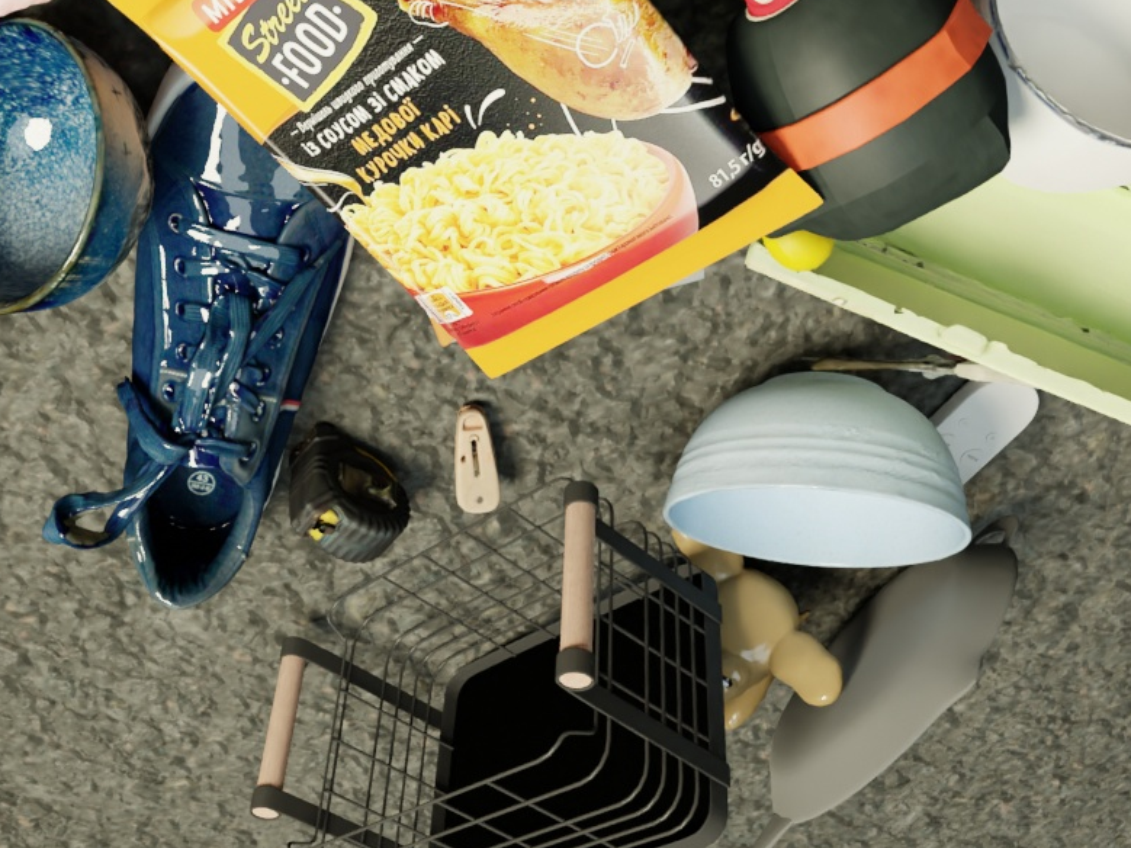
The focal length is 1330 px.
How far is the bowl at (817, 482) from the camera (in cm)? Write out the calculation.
Edge pixels: (663, 506), (967, 504)
Actual size ≈ 15.5 cm
Size in pixels = √((967 - 663)² + (506 - 504)²) = 304 px
Depth = focal length × actual size / size in pixels = 1330 × 15.5 / 304 = 67.8 cm
